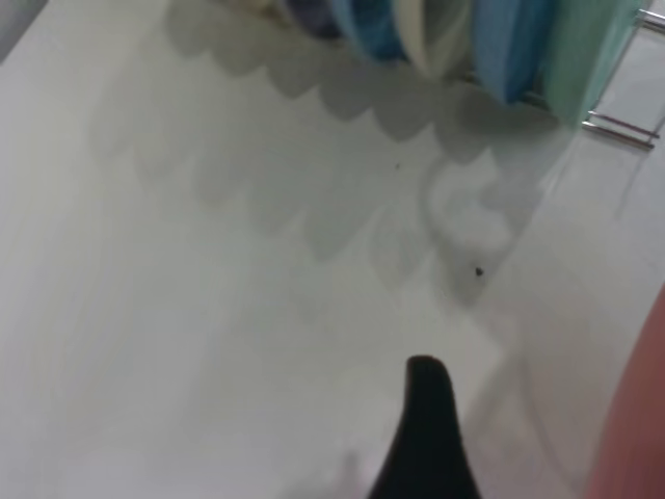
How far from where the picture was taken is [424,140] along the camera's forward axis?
37.8 centimetres

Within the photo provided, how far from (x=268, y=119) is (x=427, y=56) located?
0.114 m

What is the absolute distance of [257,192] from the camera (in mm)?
369

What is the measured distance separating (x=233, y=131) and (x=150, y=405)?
0.542ft

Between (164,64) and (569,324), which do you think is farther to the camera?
(164,64)

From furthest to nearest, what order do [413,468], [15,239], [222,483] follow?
1. [15,239]
2. [222,483]
3. [413,468]

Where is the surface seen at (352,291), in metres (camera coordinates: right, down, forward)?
(0.007, 0.019, 0.347)

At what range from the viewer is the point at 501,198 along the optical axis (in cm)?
36.4

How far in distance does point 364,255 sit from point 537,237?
97 mm

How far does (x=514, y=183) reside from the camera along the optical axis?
36.7 cm

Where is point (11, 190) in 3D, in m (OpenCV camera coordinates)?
(-0.190, -0.039, 0.373)

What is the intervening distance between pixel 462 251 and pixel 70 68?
0.269 metres

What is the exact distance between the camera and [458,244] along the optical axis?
355 mm

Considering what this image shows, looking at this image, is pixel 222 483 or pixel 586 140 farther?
pixel 586 140

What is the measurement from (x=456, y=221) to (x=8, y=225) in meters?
0.254

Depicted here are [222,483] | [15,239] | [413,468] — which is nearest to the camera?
[413,468]

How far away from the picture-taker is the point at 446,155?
37.4 centimetres

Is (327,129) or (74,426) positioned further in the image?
(327,129)

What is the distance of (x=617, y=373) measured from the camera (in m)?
0.328

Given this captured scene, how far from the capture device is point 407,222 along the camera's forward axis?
36.0 cm

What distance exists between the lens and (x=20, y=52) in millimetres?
409

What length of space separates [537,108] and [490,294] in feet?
0.399

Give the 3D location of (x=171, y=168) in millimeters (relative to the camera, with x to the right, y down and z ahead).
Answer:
(-99, -52, 376)
